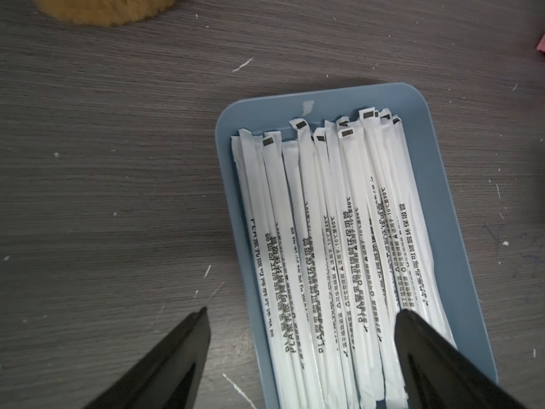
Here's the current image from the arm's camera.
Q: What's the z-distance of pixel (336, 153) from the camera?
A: 207 mm
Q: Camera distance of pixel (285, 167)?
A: 205 mm
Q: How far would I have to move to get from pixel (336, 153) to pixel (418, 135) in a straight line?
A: 84 mm
